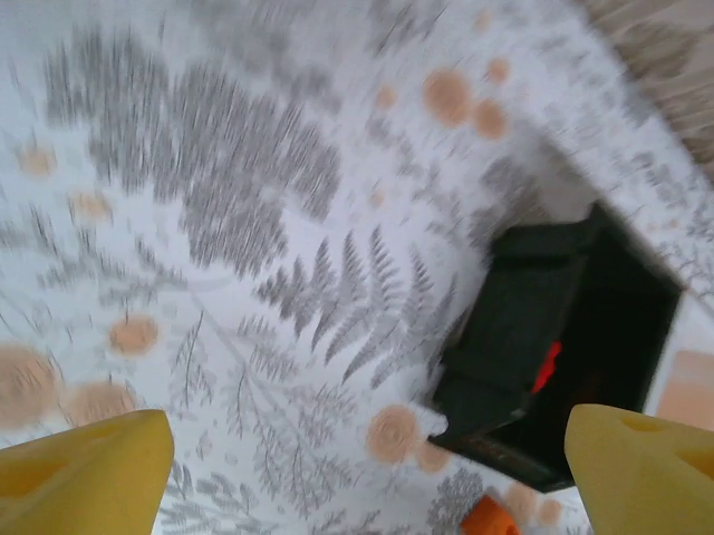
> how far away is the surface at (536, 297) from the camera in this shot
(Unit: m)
Somewhere near 0.276 metres.
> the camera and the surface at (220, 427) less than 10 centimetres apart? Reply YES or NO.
NO.
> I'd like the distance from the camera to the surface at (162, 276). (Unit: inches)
Depth: 8.9 inches.
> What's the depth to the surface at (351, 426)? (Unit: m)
Roughly 0.281 metres.
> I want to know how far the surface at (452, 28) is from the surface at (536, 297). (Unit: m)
Roughly 0.198 metres.
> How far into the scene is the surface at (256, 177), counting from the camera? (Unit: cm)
Depth: 24.7 centimetres.
